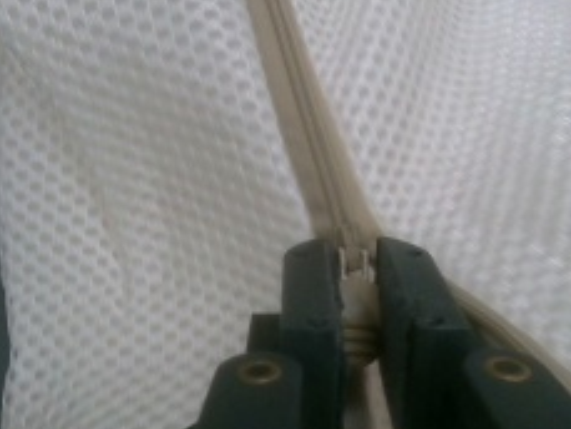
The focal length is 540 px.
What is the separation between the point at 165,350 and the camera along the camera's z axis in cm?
11.8

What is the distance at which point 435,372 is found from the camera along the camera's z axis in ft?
0.246

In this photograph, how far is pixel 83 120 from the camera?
0.426 ft

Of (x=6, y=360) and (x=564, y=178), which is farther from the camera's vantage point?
(x=6, y=360)

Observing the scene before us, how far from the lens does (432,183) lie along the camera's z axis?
0.143 m

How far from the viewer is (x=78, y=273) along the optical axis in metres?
0.127

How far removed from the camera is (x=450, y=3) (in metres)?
0.182

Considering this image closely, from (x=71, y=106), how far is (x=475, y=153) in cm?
10.7

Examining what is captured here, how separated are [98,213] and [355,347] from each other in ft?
0.231

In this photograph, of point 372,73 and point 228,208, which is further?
point 372,73

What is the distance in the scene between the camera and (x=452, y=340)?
0.243 feet

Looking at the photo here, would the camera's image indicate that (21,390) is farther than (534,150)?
No

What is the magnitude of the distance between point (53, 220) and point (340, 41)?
86 mm

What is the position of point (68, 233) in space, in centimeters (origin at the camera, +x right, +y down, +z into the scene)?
(-5.1, 0.5, 12.9)

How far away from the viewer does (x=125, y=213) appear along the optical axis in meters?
0.129

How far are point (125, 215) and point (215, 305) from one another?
31 mm

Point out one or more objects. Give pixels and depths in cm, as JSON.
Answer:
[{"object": "zipper tape", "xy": [300, 135], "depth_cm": 11.5}]

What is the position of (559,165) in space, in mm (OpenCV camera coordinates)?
(74, -13, 144)
